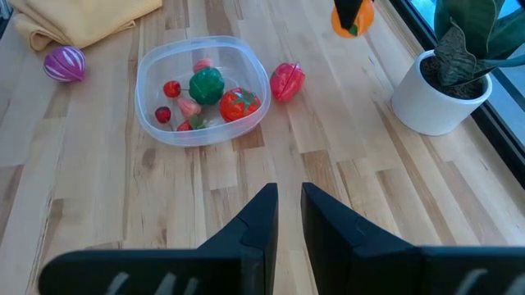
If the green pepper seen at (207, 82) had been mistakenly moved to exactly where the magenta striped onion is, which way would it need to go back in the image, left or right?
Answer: right
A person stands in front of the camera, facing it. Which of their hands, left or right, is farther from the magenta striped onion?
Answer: left
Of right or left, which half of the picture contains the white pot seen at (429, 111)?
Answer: right
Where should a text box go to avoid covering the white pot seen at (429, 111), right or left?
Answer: left
